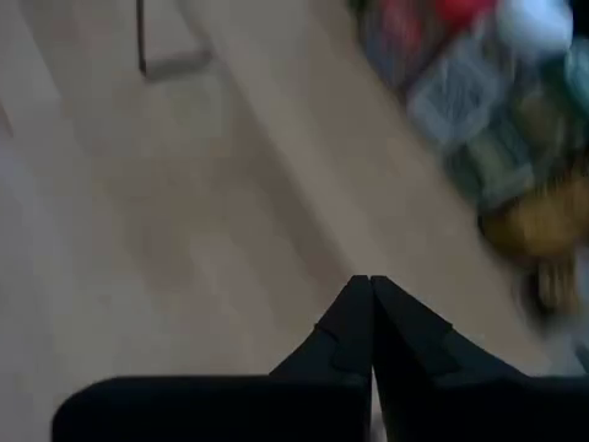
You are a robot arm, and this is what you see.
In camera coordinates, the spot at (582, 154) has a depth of twenty centimetres.
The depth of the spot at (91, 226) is thirty-four centimetres.
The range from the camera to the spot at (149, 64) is forty-one centimetres.
